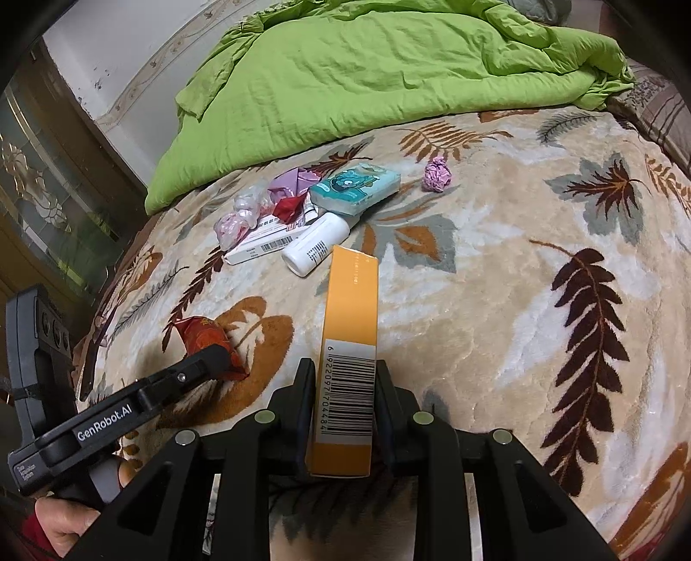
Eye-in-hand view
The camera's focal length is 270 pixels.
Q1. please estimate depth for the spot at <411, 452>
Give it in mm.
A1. 68 mm

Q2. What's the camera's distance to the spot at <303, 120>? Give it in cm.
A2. 39.7 cm

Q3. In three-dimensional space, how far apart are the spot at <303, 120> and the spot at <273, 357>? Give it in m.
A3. 0.421 m

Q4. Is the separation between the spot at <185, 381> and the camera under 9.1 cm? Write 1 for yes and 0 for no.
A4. 0

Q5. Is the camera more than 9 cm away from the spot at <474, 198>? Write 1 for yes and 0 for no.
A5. 1

